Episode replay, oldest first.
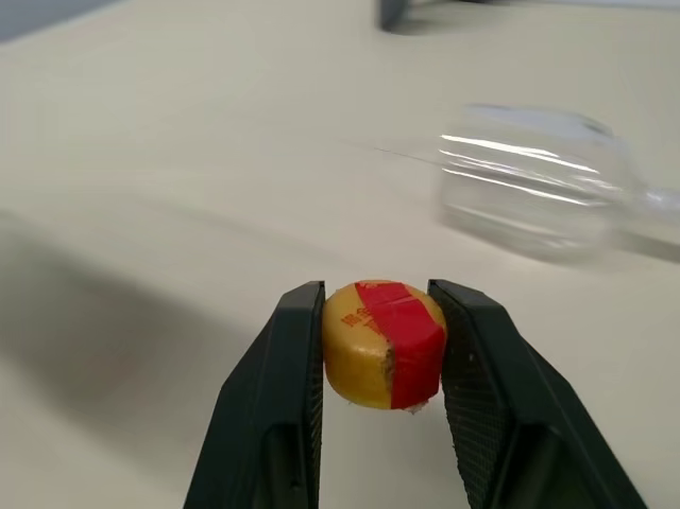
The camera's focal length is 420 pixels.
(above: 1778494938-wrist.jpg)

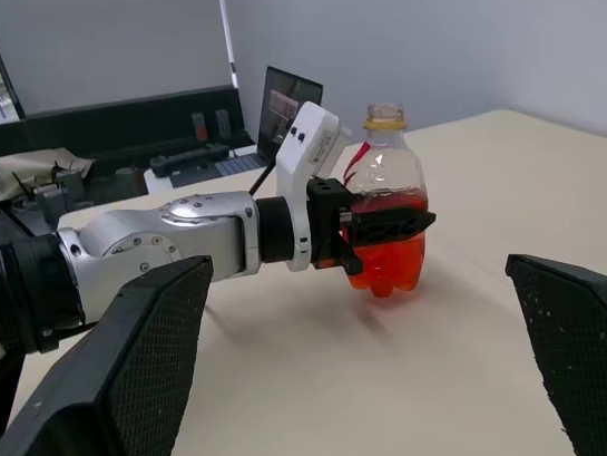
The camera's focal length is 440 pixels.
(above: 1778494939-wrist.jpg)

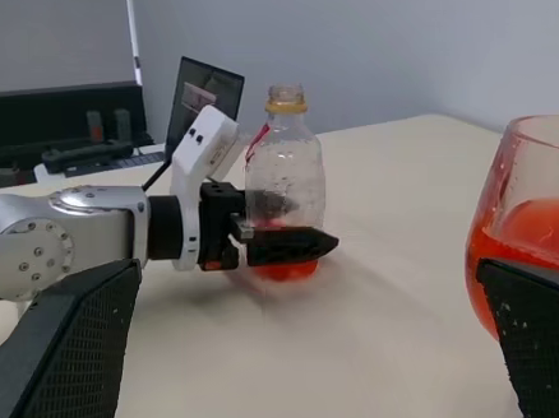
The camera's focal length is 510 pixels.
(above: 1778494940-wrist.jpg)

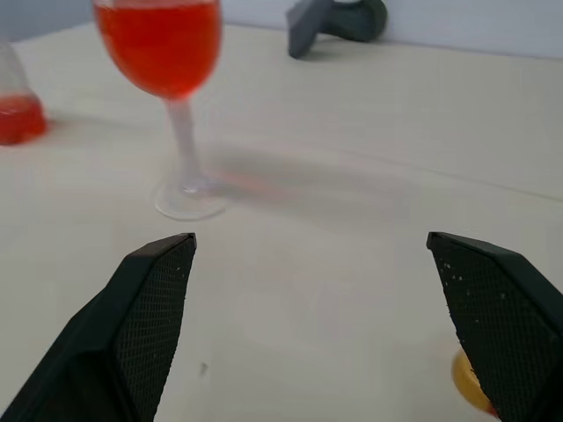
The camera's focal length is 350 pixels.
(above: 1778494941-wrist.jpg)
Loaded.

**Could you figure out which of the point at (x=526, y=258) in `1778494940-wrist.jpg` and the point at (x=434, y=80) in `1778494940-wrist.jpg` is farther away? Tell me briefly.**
The farther one is the point at (x=434, y=80) in `1778494940-wrist.jpg`.

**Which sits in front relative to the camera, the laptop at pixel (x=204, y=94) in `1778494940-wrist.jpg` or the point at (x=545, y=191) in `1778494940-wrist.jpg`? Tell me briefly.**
the point at (x=545, y=191) in `1778494940-wrist.jpg`

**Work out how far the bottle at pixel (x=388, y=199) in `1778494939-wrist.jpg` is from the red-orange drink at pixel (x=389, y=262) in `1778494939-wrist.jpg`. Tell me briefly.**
~2.3 in

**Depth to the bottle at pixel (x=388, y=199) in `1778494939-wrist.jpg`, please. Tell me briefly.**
Around 12.8 in.

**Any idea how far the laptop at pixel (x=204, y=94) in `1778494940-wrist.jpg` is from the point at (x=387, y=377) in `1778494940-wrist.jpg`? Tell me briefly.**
25.8 in

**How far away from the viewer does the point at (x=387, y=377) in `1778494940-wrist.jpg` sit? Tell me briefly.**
Its depth is about 13.3 in.

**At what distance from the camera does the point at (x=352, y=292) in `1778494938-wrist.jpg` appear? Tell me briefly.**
It's 3.5 in away.

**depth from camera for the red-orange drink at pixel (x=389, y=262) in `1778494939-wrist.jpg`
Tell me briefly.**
Its depth is about 13.9 in.

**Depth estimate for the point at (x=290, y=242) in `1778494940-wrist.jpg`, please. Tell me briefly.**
15.2 in or so.

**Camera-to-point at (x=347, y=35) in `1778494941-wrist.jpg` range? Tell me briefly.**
About 23.5 in.

